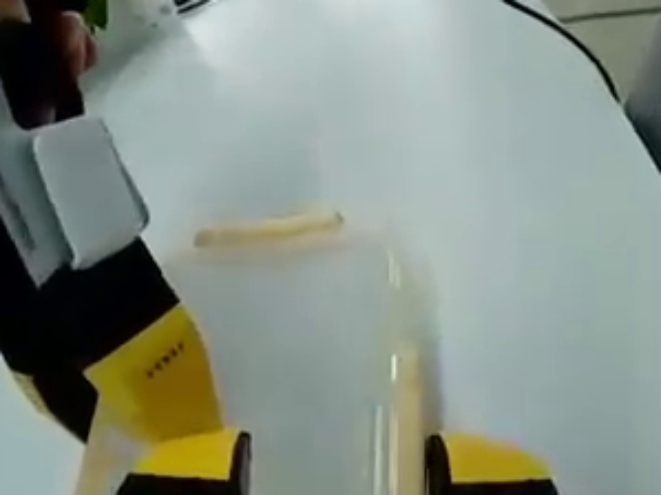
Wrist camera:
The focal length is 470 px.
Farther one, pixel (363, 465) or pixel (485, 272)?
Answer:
pixel (485, 272)
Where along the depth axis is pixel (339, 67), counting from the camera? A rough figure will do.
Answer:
382 millimeters
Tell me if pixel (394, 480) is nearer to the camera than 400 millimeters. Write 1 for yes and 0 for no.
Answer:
1
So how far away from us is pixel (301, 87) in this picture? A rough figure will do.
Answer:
378 millimeters
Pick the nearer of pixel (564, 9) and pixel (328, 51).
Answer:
pixel (328, 51)
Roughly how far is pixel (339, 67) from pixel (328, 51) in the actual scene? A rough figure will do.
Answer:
37 millimeters
